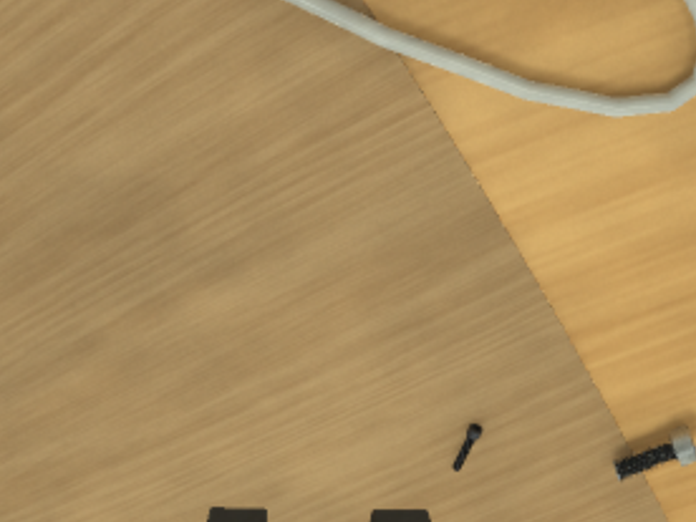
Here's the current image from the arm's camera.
Operator: Tell which is farther away: the point at (377, 137) or the point at (79, 467).
Robot: point at (79, 467)
Operator: Which is the more faraway one, the bolt @ (467, 445) or the point at (205, 200)?
Robot: bolt @ (467, 445)
Operator: What's the length of the vector from the bolt @ (467, 445) to the point at (79, 467), in cm? Number only.
Robot: 12.4
Operator: From the camera, how far is the point at (543, 276), in cm? Number only.
Robot: 26.5
Operator: What's the length of the vector from the point at (205, 200) to the point at (377, 137), in cm? Number only.
Robot: 4.7
